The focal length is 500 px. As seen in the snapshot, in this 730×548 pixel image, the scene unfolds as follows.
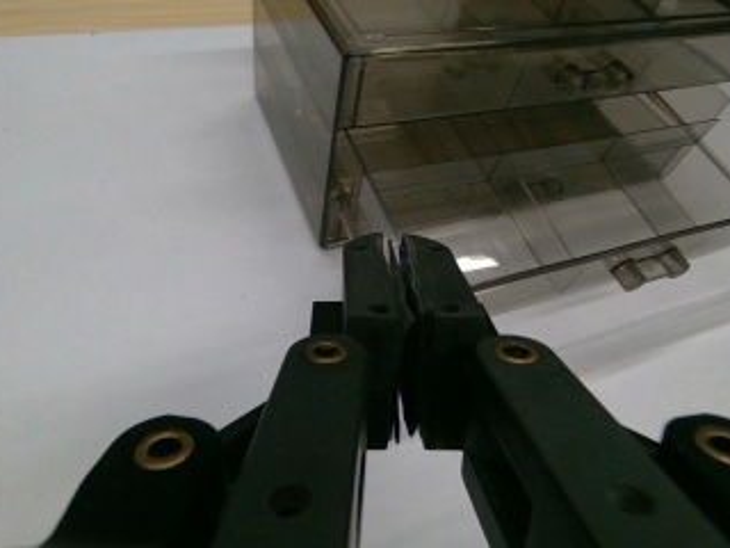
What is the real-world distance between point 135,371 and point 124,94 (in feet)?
0.606

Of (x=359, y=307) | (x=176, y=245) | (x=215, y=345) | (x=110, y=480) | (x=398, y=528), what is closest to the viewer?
(x=110, y=480)

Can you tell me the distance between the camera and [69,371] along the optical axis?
0.193m

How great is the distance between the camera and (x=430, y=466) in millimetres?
192

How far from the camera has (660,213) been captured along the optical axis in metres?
0.298

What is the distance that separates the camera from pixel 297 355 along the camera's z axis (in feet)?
0.246

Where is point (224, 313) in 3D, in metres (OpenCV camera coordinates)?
(-0.062, 0.018, 0.218)

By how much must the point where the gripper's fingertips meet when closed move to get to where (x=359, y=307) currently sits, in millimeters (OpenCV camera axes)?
(-9, -2, -27)

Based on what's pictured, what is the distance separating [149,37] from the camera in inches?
13.15

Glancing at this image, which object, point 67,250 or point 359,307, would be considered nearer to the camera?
point 359,307

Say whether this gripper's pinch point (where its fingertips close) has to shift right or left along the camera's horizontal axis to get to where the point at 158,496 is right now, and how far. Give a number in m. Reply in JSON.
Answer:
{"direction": "left", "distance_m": 0.030}

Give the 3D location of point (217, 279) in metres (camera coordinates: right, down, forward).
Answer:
(-0.068, 0.003, 0.228)

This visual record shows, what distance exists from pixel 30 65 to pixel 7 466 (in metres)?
0.247

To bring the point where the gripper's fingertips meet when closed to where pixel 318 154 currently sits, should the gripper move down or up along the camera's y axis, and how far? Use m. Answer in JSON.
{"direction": "up", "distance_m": 0.060}

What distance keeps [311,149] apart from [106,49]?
0.194 meters

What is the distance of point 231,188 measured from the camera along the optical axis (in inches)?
10.35

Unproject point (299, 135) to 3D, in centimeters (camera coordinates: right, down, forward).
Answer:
(-3.1, -6.6, 23.6)

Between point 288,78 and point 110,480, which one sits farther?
point 288,78

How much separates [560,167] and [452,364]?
20.9cm

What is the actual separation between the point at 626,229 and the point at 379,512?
0.211 meters

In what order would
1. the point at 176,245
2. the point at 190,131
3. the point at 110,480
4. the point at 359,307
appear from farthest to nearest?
the point at 190,131, the point at 176,245, the point at 359,307, the point at 110,480

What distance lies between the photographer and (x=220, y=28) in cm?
35.4

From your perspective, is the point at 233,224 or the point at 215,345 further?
the point at 233,224

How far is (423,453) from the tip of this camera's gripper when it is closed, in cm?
10.4

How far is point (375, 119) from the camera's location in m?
0.194

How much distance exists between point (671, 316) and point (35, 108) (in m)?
0.363

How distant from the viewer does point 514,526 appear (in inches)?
2.68
